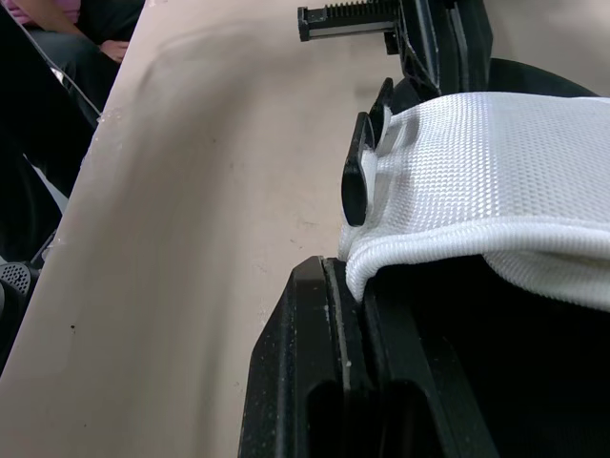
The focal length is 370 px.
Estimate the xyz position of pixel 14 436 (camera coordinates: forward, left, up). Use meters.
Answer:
(0.118, 0.095, -0.066)

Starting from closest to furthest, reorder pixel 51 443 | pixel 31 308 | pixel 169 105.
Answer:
pixel 51 443 → pixel 31 308 → pixel 169 105

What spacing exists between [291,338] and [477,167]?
0.050 meters

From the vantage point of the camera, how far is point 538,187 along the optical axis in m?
0.066

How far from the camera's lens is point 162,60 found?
25.5 cm

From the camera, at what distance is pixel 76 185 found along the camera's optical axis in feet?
0.631

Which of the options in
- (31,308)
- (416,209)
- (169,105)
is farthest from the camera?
(169,105)

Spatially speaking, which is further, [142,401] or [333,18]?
[333,18]

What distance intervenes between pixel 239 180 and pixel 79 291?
80mm

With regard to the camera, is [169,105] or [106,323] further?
[169,105]

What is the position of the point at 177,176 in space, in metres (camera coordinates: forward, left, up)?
(0.179, 0.063, 0.027)

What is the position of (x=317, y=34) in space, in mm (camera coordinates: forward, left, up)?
(182, -5, 97)

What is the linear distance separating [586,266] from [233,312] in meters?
0.101

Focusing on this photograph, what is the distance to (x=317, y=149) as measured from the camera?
17.0 cm

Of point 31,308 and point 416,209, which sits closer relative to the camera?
point 416,209

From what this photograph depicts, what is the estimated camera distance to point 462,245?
62 millimetres

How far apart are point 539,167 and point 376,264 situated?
0.038m

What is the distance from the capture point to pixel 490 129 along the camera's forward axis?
0.280 feet

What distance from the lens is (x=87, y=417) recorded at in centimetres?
11.7

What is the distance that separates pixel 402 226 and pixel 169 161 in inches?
5.91

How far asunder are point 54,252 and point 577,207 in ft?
0.627

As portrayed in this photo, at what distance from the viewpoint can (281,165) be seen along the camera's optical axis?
0.169 meters

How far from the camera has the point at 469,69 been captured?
11.6cm
